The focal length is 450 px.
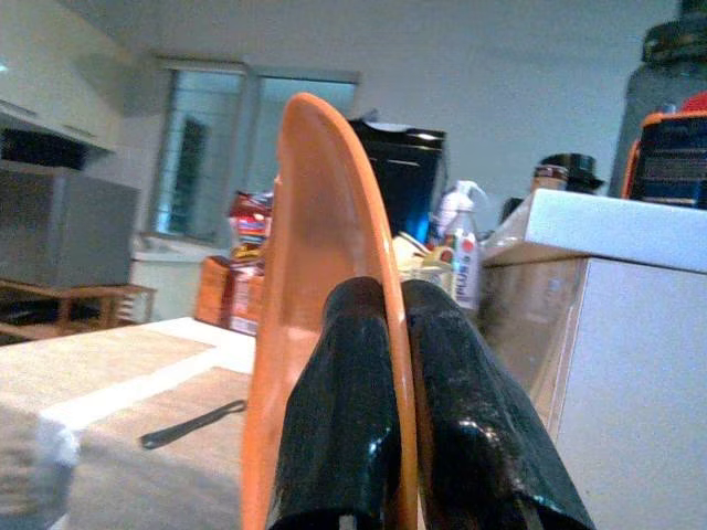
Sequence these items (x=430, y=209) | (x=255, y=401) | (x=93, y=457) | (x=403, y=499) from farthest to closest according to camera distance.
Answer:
(x=430, y=209) → (x=93, y=457) → (x=255, y=401) → (x=403, y=499)

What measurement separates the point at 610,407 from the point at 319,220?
0.670ft

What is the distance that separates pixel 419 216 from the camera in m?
0.876

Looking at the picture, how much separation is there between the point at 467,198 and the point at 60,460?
2.432ft

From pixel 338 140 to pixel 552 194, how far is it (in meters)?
0.194

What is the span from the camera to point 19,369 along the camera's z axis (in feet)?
1.446

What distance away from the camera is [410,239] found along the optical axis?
2.390 feet

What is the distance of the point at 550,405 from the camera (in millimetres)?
287

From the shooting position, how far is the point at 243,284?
31.39 inches

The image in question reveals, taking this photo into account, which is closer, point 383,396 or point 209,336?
point 383,396

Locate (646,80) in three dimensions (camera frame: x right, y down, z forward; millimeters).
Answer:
(571, -352, 853)

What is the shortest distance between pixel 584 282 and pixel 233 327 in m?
0.658

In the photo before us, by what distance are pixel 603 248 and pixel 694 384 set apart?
0.086 meters

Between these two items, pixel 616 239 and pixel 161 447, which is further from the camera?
pixel 161 447

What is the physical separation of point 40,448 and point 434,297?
41.1cm

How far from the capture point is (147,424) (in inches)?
14.81

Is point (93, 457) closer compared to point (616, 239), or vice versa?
point (616, 239)

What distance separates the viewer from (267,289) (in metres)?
0.207

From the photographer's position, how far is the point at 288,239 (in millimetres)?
194

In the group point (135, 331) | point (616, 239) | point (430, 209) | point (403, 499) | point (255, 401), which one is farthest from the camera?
point (430, 209)

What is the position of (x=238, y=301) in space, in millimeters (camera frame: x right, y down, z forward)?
(-206, 73, 801)

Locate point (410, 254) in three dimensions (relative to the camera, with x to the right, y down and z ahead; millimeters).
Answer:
(94, -11, 717)

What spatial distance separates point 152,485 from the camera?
328 mm
